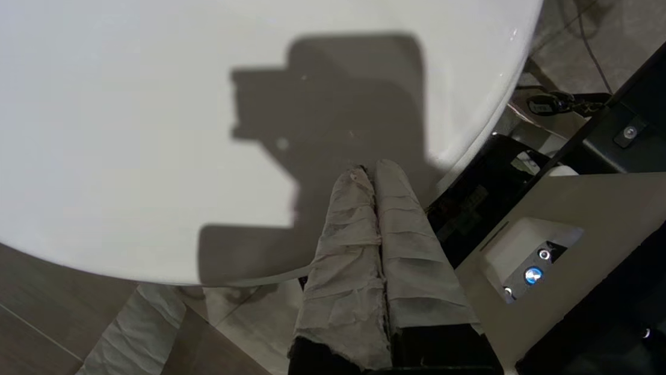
Point (137, 310) — depth? Answer in mm.
601 mm
Need to know if point (518, 265) is further from the camera than point (511, 151). Return a boolean.
False
Depth of point (158, 328) from the viewer? Answer in mm.
618 mm
Looking at this photo, what's the depth of point (282, 318)? Answer in mm.
916 mm
If you stretched a string from point (518, 156) straight to point (593, 34), how long would it be? Answer in mm.
429 mm
What is the depth value of point (518, 156)? Answer in mm.
580 mm
